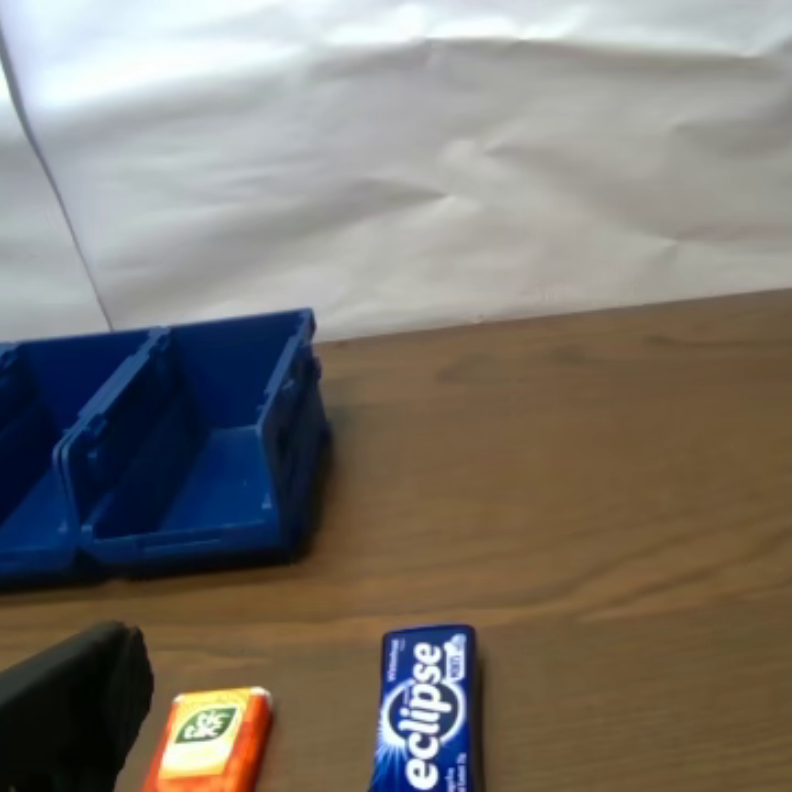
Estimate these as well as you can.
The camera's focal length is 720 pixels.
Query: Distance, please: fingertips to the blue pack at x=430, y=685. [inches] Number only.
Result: 7.5
